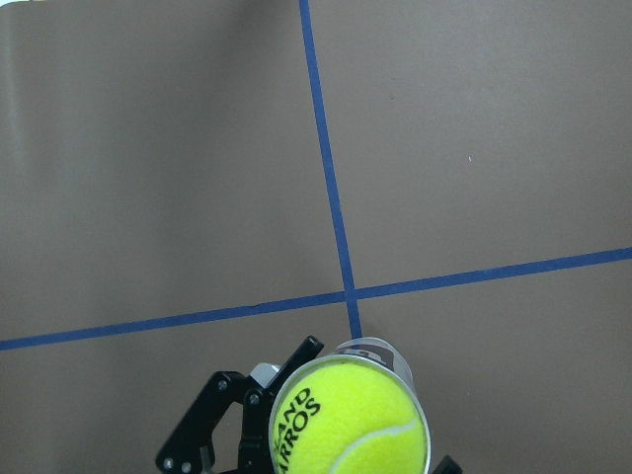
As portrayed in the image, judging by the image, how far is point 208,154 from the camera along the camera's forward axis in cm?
47.6

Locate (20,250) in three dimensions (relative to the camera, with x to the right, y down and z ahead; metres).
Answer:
(-0.323, 0.016, 0.496)

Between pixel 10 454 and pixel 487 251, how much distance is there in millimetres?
515

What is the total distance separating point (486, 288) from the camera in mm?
410

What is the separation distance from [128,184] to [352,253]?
0.25 metres

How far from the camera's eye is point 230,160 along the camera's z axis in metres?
0.47

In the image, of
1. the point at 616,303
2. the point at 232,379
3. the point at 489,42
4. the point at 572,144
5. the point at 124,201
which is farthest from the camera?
the point at 124,201

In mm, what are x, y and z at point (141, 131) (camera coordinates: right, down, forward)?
(-189, -112, 494)

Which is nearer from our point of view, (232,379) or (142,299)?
(232,379)

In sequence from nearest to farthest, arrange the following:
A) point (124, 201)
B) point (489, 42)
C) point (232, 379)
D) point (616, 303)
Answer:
point (232, 379) → point (616, 303) → point (489, 42) → point (124, 201)

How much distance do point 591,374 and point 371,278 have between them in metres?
0.20

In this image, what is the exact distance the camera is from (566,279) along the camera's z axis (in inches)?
15.77

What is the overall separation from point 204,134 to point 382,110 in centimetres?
18.6

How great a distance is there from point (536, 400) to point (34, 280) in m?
0.51

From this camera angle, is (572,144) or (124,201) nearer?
(572,144)

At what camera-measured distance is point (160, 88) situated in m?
0.50

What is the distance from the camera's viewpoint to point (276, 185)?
0.46m

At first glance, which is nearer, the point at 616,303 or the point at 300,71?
the point at 616,303

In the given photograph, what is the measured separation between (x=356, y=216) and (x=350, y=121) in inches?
3.83

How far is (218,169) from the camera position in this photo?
0.47 meters

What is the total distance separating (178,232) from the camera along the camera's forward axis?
46.8 cm

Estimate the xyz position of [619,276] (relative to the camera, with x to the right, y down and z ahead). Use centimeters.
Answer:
(26.3, 3.6, 39.4)

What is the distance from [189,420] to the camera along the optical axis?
0.24 metres
